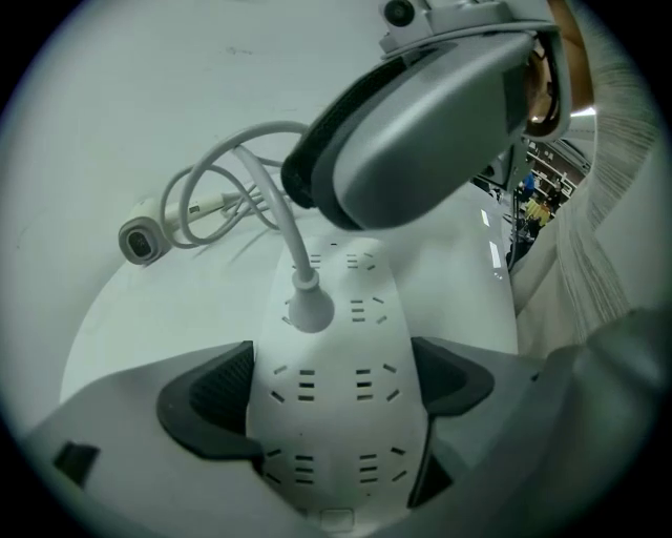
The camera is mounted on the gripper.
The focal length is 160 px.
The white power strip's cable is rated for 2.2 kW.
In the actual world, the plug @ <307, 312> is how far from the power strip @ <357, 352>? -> The distance is about 3.7 cm.
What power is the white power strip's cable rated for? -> It is rated for 2.2 kW.
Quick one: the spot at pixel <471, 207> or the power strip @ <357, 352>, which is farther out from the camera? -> I think the spot at pixel <471, 207>.
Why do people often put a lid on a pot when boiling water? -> A lid traps heat so the water boils faster.
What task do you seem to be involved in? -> Handling a power strip and plug
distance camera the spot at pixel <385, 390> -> I'd say 7.0 cm.
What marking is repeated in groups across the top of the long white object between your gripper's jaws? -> Small dark slots
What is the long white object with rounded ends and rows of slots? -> It is a power strip.
